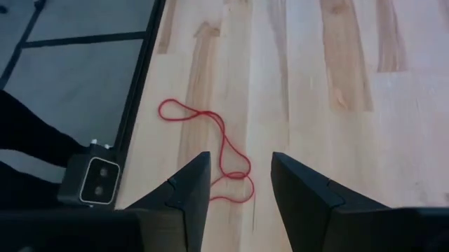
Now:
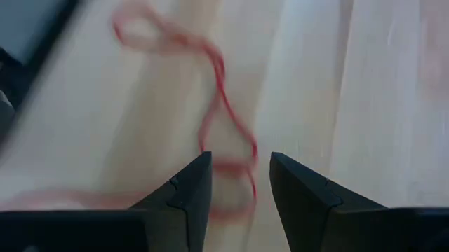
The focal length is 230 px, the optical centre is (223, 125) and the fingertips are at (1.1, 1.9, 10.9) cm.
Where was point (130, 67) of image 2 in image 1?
[173, 134]
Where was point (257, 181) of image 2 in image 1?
[254, 182]
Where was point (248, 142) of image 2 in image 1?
[245, 161]
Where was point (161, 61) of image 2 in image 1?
[189, 126]
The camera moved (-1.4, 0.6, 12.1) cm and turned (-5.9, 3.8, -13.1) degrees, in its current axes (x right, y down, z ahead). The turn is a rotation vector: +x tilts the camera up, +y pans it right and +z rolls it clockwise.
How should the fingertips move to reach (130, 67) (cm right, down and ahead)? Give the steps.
Match in image 1: (173, 134)
Lens distortion: small
Corrected for the turn = (173, 134) rotated by (5.9, -3.8, 13.1) degrees = (159, 97)
Shift in y = 97 - 67 = 30 px
Pixels from centre = 97 - 125 = -28 px
Depth = (focal length * move down - pixels from centre * move ahead) / shift = (230 * 0.6 - (-28) * 12.1) / 30 = (138 - (-338.8)) / 30 = 476.8 / 30 = 15.9 cm
Right of the camera = (x - centre x) * depth / focal length = (130 - 223) * 15.9 / 230 = -6.4 cm
Down from the camera = (y - centre y) * depth / focal length = (67 - 125) * 15.9 / 230 = -4.0 cm
From the fingertips = (right, down, depth) - fingertips = (-6.4, -4.0, 15.9) - (1.1, 1.9, 10.9) = (-7.5, -5.9, 5.0) cm
Would the fingertips close on that exact spot? no
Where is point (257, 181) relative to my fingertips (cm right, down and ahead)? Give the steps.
Match in image 1: (254, 182)
Lens distortion: small
Corrected for the turn = (254, 182) rotated by (5.9, -3.8, 13.1) degrees = (228, 161)
Shift in x = 228 - 257 = -29 px
Pixels from centre = 228 - 223 = 5 px
Depth = (focal length * move right - pixels from centre * move ahead) / shift = (230 * (-1.4) - 5 * 12.1) / (-29) = (-322 - 60.5) / (-29) = -382.5 / (-29) = 13.2 cm
Right of the camera = (x - centre x) * depth / focal length = (257 - 223) * 13.2 / 230 = 2.0 cm
Down from the camera = (y - centre y) * depth / focal length = (181 - 125) * 13.2 / 230 = 3.2 cm
From the fingertips = (right, down, depth) - fingertips = (2.0, 3.2, 13.2) - (1.1, 1.9, 10.9) = (0.9, 1.3, 2.3) cm
Would the fingertips close on that exact spot? no
